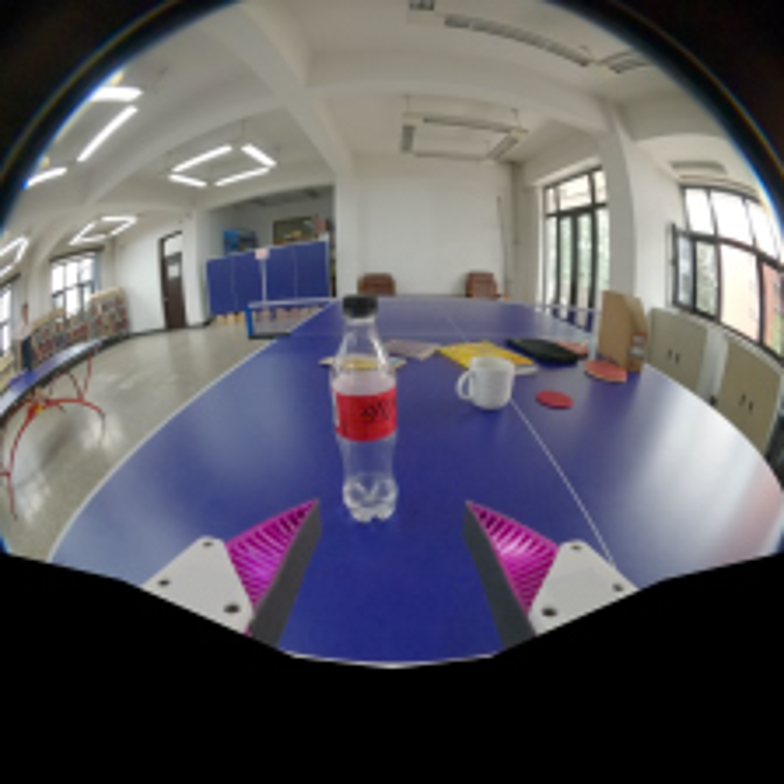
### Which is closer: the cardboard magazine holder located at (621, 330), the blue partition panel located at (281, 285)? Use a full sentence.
Between the blue partition panel located at (281, 285) and the cardboard magazine holder located at (621, 330), the nearer to the camera turns out to be the cardboard magazine holder.

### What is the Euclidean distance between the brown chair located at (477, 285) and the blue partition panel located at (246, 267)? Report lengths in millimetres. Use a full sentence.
The distance separating the brown chair located at (477, 285) and the blue partition panel located at (246, 267) is roughly 5033 millimetres.

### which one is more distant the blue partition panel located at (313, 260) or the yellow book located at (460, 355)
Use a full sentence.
Looking at the blue partition panel located at (313, 260) and the yellow book located at (460, 355), the one further back is the blue partition panel.

